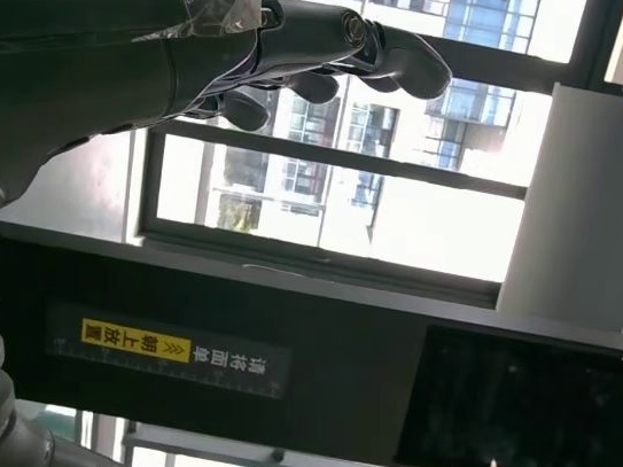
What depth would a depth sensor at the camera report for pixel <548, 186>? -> About 1.95m.
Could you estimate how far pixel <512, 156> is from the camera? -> 2.10m from the camera.
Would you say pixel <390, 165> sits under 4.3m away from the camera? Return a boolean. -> True
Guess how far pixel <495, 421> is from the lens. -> 0.39m from the camera.
